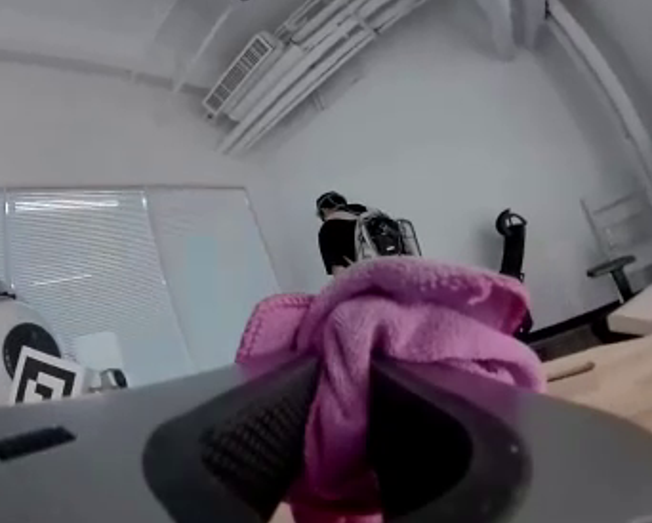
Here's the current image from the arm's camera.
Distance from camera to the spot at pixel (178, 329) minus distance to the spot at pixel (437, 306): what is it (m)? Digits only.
1.98
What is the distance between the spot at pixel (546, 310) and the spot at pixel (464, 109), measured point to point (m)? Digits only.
1.55
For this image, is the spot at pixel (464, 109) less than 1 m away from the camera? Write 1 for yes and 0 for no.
0
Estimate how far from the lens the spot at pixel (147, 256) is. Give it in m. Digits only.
2.06
